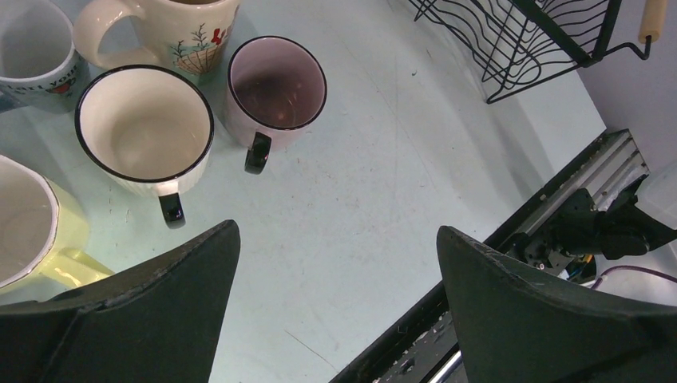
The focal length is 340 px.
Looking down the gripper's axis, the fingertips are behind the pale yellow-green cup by 8.1 cm.
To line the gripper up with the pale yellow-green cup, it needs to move 23.2 cm left.
